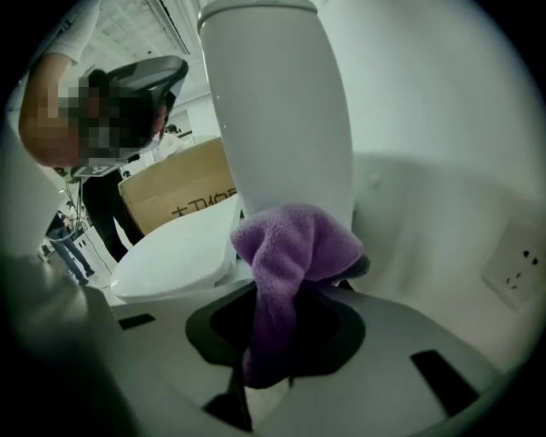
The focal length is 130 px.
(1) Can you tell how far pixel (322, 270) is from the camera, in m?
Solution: about 0.095 m
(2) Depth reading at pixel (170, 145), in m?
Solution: about 0.345 m
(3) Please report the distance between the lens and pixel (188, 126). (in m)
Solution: about 2.832 m
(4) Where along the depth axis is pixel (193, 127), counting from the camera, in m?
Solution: about 2.765 m
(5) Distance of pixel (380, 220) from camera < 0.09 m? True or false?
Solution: false
